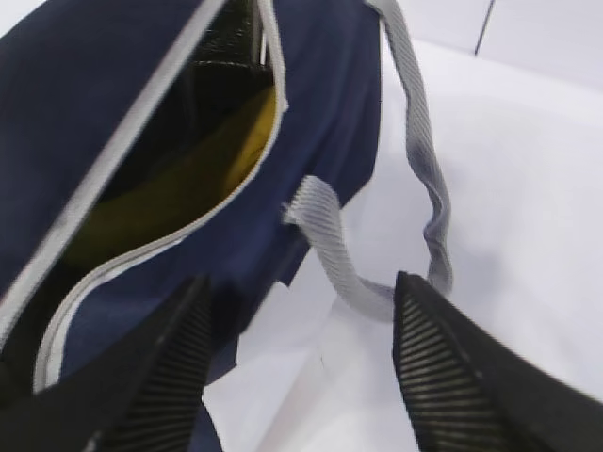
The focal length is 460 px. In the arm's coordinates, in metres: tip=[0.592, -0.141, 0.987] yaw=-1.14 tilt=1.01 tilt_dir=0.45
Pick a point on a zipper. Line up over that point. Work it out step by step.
Zipper: pixel (49, 360)
Going straight down, the gripper lands at: (301, 430)
Error right in the picture: about -0.069 m
Error up in the picture: about -0.008 m (measured parallel to the ground, though from here the point appears above the landing spot)
Picture right, in the arm's axes = (cos(yaw), sin(yaw)) = (cos(-1.14), sin(-1.14)) = (0.418, -0.909)
Picture up, in the arm's axes = (-sin(yaw), cos(yaw)) = (0.909, 0.418)
Move = error right * picture right + error up * picture up = -0.069 * (0.418, -0.909) + (-0.008) * (0.909, 0.418) = (-0.036, 0.059) m
Target = tip + move = (0.592, -0.141) + (-0.036, 0.059) = (0.556, -0.082) m
Distance to move = sqrt((-0.036)^2 + 0.059^2) = 0.069 m
Lined up already (within 0.02 m)? 0.069 >= 0.02, so no
